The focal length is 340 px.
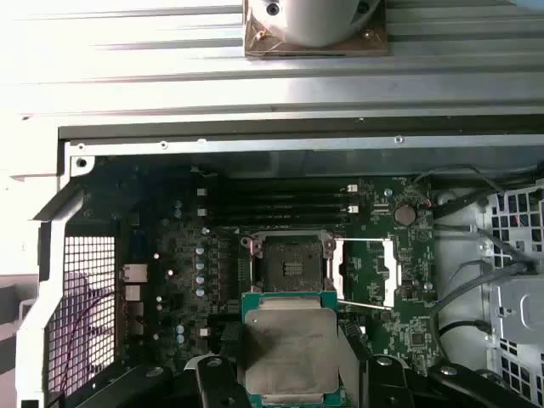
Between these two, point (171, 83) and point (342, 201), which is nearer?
point (342, 201)

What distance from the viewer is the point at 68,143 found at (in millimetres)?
203

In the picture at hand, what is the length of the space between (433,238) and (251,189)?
0.624 ft

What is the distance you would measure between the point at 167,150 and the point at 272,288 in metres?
0.19

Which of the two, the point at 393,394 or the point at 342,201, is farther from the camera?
the point at 342,201

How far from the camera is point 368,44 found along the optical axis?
37.0 cm

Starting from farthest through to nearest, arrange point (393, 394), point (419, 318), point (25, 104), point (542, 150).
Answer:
point (25, 104) > point (419, 318) > point (542, 150) > point (393, 394)

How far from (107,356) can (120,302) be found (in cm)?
4.7

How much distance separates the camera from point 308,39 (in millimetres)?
361

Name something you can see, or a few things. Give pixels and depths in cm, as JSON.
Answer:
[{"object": "cpu cover", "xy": [367, 272], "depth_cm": 33.7}]

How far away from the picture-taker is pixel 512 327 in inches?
9.87

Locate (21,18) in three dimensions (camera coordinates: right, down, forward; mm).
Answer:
(-293, -224, 395)

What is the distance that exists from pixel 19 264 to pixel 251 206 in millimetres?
257

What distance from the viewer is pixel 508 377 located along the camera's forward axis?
0.32 metres

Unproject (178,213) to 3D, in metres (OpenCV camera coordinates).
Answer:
(-0.092, 0.006, 0.340)

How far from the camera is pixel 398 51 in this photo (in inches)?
14.89

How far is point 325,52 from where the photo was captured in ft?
1.22

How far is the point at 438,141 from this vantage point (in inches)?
7.68
